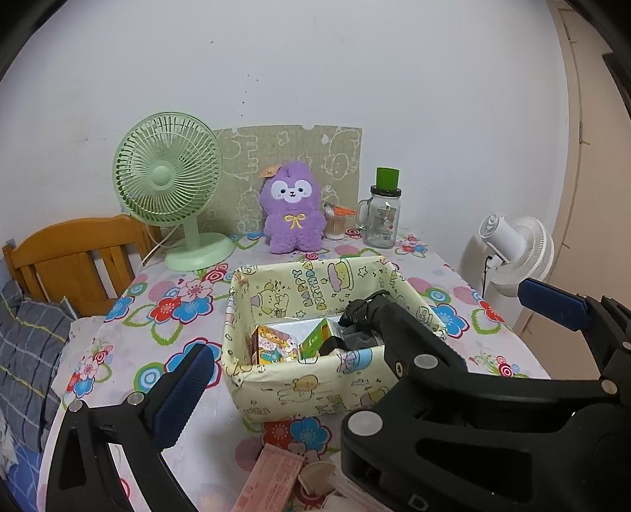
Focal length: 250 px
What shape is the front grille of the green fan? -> Round
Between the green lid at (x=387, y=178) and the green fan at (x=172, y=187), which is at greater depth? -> green lid
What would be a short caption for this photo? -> Robot gripper over a cluttered table
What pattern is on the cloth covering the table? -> The cloth is white with colourful flowers, including red, pink and blue ones.
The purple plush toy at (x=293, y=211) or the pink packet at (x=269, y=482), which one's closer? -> pink packet
